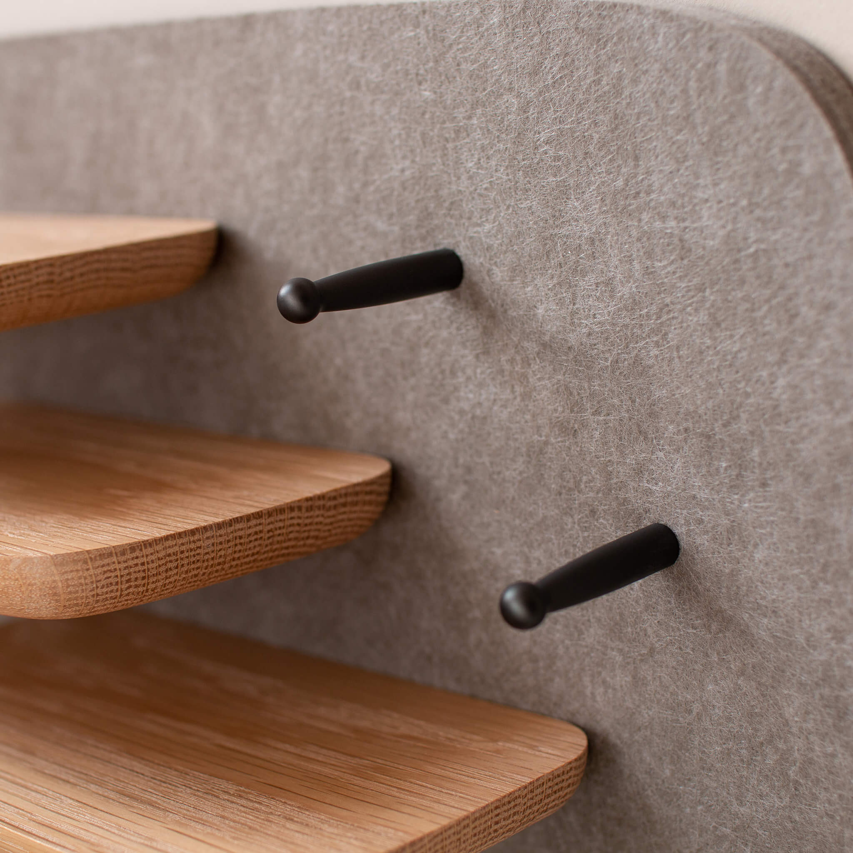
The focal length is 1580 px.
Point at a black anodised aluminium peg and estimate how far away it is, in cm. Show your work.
Pixel: (370, 285)
Endpoints: (278, 305), (460, 266)
Span in pixels = sqrt((460 - 278)**2 + (305 - 266)**2) = 186 px
Real span ~ 5.0 cm
Distance = focal length * real span / span in pixels = 1580 * 5.0 / 186 = 42.5 cm
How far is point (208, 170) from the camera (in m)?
0.51
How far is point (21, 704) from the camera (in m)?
0.50
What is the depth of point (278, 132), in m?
0.48
